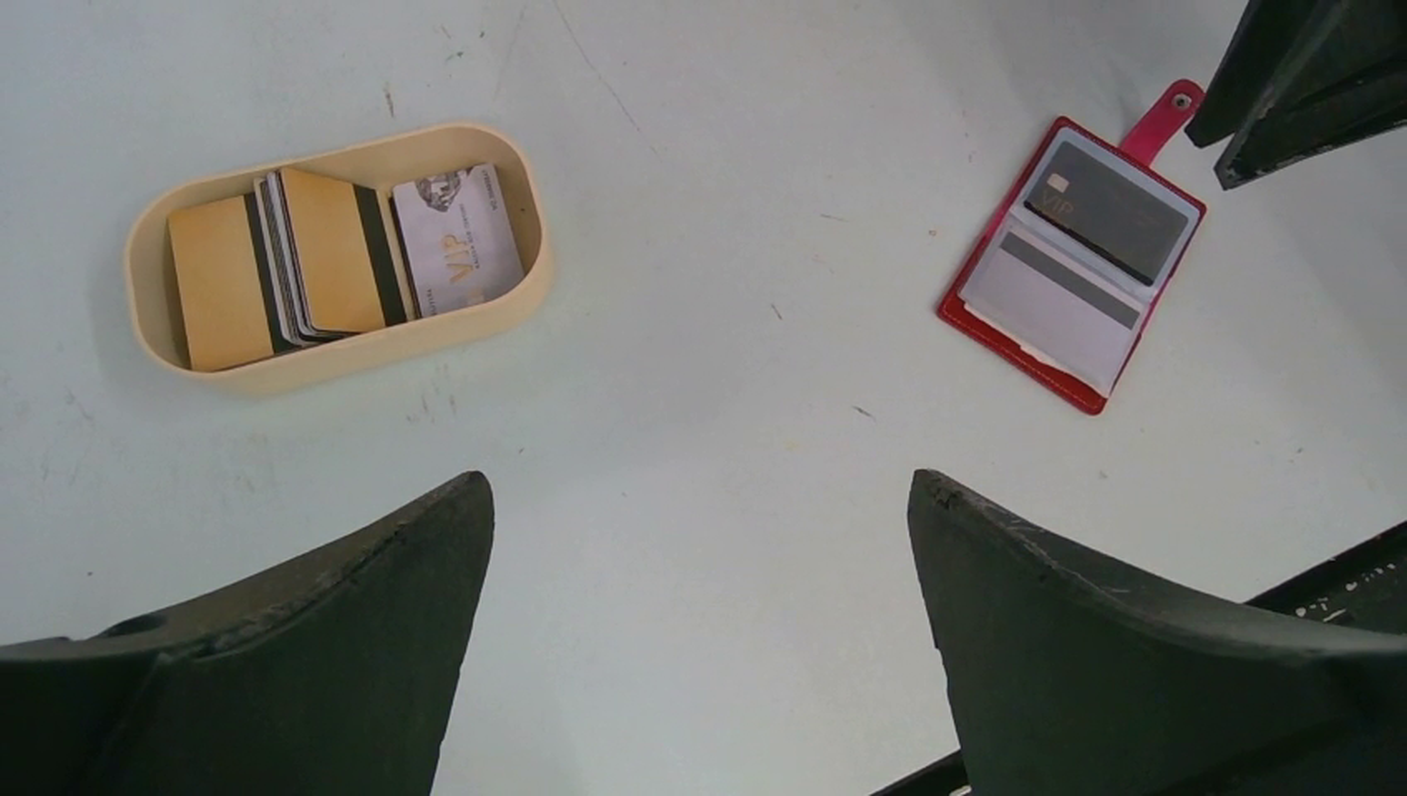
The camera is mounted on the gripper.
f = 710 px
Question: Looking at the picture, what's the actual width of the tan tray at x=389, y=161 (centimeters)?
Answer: 10.9 centimeters

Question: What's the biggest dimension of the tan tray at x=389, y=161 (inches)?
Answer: 7.4 inches

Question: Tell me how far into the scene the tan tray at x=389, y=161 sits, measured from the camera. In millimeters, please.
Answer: 361 millimeters

